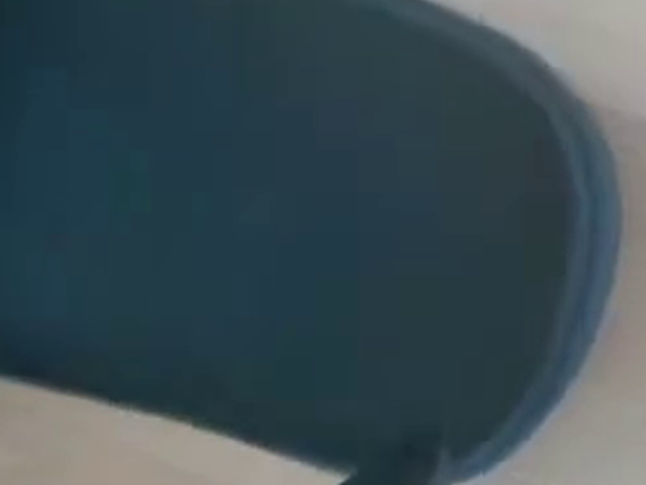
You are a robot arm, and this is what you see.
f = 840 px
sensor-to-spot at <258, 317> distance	177 millimeters
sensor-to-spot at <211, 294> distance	181 millimeters
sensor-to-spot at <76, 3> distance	187 millimeters
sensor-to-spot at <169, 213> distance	183 millimeters
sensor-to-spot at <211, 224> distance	179 millimeters
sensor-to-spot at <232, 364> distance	181 millimeters
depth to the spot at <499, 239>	154 millimeters
